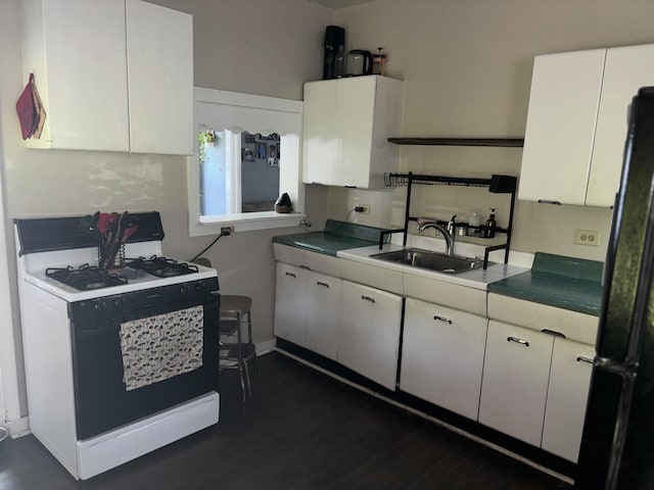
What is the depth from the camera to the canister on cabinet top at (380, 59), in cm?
355.3
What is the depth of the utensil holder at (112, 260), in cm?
259.4
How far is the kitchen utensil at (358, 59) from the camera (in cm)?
361.3
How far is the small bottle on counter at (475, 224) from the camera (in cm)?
313.5
